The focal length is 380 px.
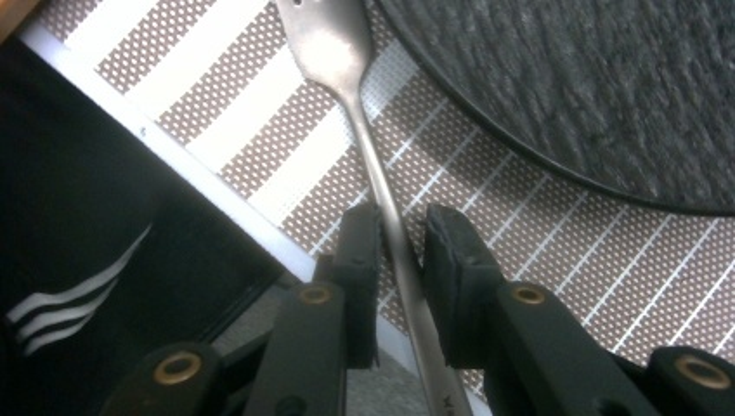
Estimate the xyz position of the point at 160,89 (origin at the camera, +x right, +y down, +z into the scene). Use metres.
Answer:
(-0.058, -0.034, 0.106)

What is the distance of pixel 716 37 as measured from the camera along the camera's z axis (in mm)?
106

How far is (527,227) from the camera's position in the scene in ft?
0.38

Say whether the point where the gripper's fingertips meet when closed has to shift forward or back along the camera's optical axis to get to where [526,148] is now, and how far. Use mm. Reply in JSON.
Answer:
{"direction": "back", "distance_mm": 21}

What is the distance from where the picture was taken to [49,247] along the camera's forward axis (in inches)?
8.66

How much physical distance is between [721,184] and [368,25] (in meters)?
0.10

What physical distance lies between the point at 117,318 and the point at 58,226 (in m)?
0.07

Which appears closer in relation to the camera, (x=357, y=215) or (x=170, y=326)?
(x=357, y=215)

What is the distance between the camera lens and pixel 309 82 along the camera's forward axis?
0.11 metres

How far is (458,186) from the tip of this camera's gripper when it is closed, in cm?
2.3

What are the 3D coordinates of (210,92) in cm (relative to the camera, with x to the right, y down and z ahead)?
(-4.4, -3.3, 10.7)

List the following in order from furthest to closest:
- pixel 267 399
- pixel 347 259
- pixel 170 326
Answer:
pixel 170 326 > pixel 347 259 > pixel 267 399

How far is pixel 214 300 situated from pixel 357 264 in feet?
0.73

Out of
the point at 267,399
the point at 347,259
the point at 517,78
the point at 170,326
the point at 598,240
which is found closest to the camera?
the point at 267,399

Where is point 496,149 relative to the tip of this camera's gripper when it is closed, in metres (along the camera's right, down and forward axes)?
(0.031, -0.024, 0.002)

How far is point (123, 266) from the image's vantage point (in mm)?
243

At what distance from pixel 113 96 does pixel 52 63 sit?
0.02 m

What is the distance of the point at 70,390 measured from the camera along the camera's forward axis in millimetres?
244

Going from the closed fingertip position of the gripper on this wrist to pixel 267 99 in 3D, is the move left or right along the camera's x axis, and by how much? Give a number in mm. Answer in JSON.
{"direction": "left", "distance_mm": 37}

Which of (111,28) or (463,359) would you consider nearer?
(463,359)

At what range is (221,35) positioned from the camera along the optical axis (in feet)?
0.35

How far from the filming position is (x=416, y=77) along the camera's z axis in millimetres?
112

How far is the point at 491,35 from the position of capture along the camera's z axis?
0.316ft

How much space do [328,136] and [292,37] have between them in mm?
30

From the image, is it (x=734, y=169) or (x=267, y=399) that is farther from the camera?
(x=734, y=169)

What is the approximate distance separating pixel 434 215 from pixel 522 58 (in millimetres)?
49

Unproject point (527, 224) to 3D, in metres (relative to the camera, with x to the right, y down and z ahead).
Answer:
(0.049, 0.005, 0.115)
